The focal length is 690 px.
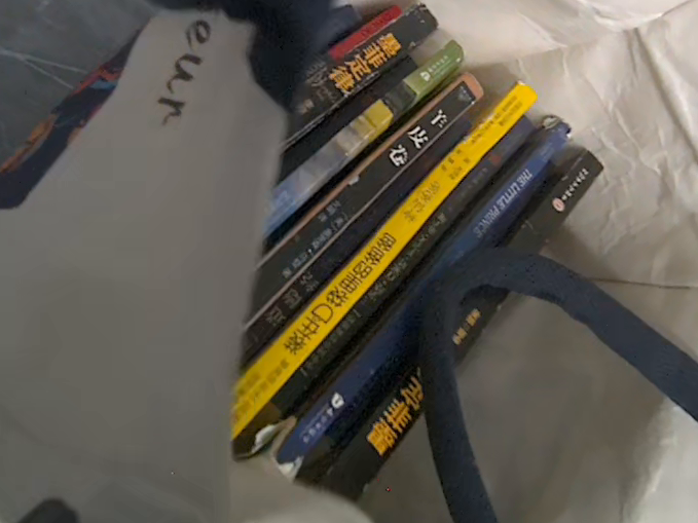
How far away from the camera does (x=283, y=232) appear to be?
243mm

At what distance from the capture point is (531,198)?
11.99 inches

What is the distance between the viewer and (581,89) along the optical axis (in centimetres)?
31.0

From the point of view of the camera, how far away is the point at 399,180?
268 millimetres

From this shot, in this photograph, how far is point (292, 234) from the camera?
24.3 cm

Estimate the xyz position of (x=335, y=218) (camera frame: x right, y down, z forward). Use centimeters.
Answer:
(-0.4, -1.6, 25.2)

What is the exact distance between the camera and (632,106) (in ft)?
0.961

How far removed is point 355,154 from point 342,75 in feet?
0.093

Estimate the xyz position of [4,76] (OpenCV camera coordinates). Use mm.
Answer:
(-152, -79, 314)

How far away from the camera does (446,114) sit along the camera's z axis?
283 mm

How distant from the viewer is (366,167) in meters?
0.259

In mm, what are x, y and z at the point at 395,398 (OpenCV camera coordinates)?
(17, 44, 256)

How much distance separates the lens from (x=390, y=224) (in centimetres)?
26.3
